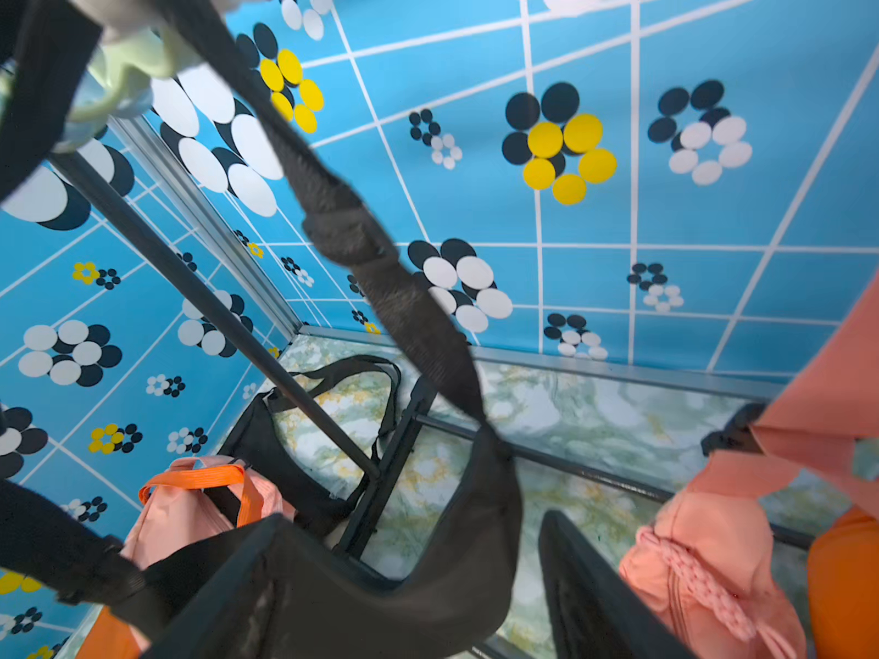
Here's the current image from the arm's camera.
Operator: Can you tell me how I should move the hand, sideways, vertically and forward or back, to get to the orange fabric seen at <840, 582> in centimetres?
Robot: right 26.7, down 14.8, forward 7.5
